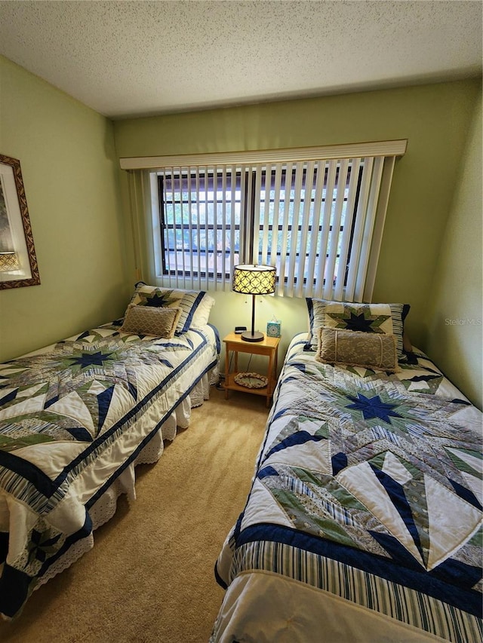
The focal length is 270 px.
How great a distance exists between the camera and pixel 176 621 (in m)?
1.03

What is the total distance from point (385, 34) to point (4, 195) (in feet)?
8.09

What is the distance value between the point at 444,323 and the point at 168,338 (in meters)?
2.10

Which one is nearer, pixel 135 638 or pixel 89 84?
pixel 135 638

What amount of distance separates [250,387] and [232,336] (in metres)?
0.49

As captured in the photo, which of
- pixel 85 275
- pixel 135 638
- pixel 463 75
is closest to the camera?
pixel 135 638

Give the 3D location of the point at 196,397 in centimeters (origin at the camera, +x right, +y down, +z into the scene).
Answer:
(-39, 66, 232)

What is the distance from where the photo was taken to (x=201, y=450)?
1868mm

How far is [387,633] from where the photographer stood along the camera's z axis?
578 mm

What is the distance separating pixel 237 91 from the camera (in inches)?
79.9

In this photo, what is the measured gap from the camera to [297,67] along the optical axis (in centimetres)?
173

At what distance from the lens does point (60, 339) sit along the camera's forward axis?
2.27 metres

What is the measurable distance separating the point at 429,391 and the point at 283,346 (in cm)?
130

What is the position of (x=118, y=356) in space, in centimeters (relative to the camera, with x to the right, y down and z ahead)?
(-85, 24, 184)

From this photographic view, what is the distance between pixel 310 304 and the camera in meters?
2.17

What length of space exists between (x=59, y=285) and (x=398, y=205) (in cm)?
282

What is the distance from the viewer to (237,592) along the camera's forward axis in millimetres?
686

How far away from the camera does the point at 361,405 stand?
1.36 m

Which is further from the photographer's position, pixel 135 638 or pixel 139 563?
pixel 139 563

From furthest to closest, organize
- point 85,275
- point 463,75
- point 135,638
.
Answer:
point 85,275
point 463,75
point 135,638

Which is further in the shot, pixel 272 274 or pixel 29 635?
pixel 272 274

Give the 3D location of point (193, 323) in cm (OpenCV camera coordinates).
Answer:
(-43, 2, 242)

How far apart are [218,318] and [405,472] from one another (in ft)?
6.82
